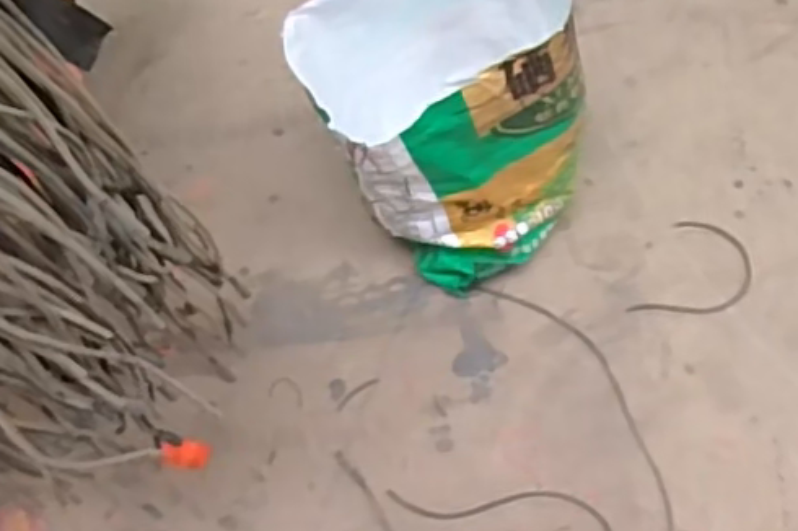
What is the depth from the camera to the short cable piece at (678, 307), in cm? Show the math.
Edges: (627, 311), (746, 248)
Actual size across the view ≈ 13.4 cm
Size in the image = √((746 − 627)² + (311 − 248)²) = 135 px
Focal length ≈ 910 px
Depth = focal length × actual size ÷ size in the image = 910 × 13.4 ÷ 135 = 90.3 cm
